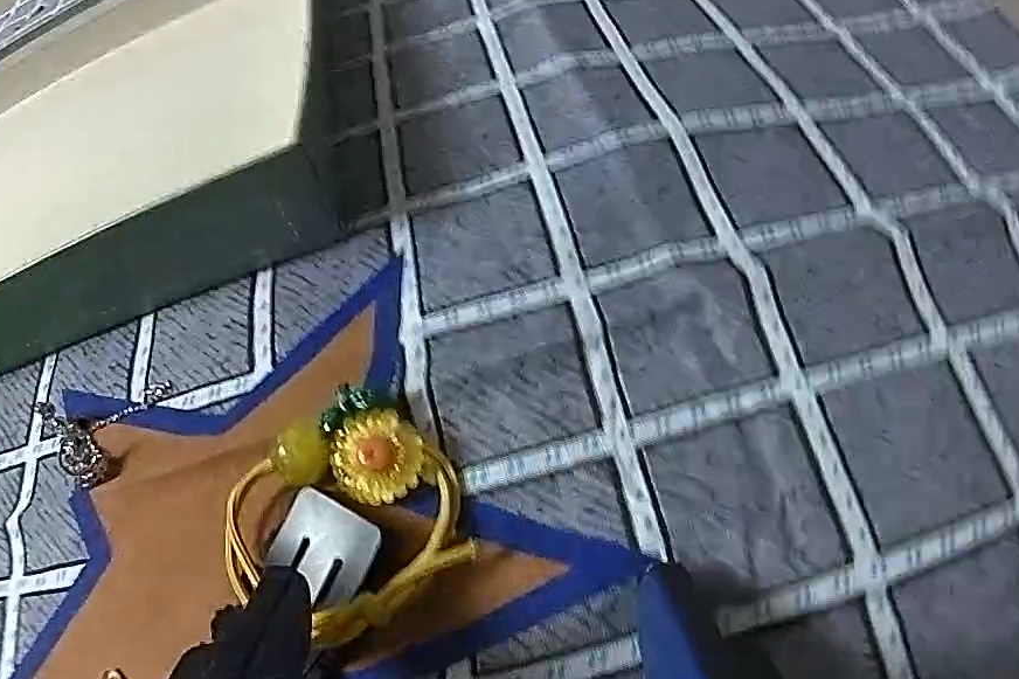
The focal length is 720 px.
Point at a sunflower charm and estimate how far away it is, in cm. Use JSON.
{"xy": [375, 455], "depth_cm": 14.4}
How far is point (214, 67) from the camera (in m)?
0.26
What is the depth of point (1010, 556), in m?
0.11
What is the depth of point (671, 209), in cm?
16.8
